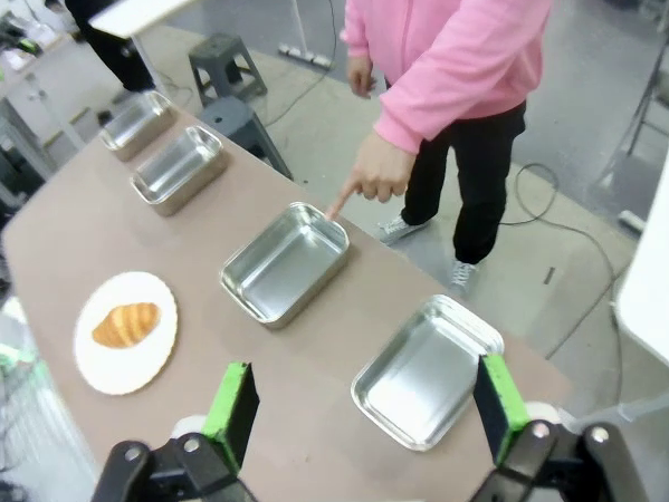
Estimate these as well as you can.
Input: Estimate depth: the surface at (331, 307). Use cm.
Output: 59.3 cm
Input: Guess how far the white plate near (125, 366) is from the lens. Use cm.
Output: 58.4 cm
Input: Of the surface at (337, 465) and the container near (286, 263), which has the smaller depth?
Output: the surface at (337, 465)
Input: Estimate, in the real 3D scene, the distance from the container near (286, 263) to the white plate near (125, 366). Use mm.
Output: 321 mm
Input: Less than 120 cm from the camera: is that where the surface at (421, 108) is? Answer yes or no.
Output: yes
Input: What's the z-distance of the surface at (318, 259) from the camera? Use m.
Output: 0.632 m
